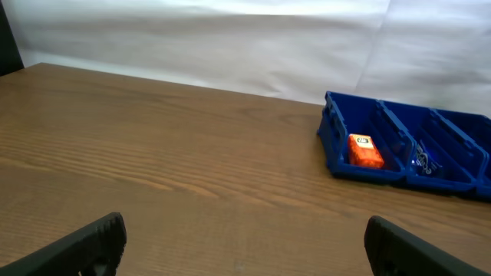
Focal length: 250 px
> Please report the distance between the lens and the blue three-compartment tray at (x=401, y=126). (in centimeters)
Approximately 37.3cm
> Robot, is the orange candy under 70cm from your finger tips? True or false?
True
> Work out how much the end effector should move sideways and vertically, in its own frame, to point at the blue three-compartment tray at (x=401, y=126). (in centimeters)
22.6cm to the right, 7.6cm down
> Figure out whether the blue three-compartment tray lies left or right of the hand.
Right
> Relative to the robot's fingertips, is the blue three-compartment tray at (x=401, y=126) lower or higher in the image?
Higher
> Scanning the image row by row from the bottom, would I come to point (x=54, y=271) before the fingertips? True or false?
True
